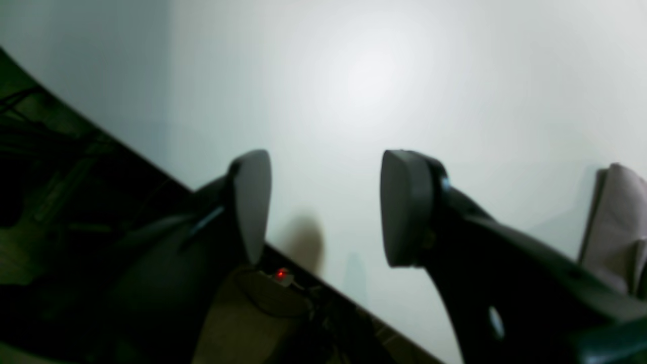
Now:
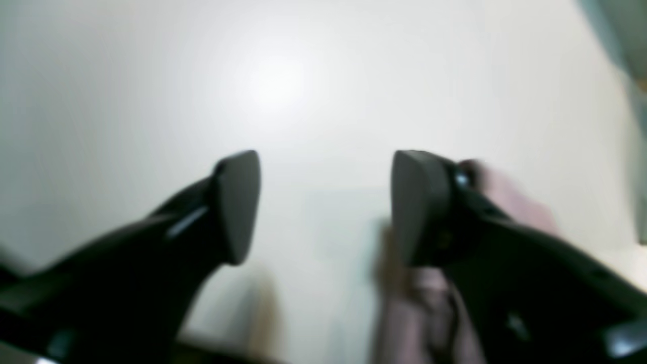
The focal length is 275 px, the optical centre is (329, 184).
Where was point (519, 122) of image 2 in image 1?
out of view
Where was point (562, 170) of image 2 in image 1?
out of view
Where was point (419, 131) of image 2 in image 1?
[629, 132]
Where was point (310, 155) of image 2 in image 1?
[504, 148]
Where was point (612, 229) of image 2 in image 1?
out of view
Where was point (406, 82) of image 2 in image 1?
[617, 72]
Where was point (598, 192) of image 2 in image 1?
out of view
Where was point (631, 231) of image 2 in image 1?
out of view
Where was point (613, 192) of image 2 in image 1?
out of view
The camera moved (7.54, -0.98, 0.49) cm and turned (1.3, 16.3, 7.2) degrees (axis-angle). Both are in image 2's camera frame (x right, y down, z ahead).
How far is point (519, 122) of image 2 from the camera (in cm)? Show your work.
Match in image 1: out of view, so can't triangulate
Estimated depth ≈ 35.3 cm
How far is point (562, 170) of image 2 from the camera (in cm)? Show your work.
Match in image 1: out of view, so can't triangulate
Estimated depth ≈ 39.4 cm
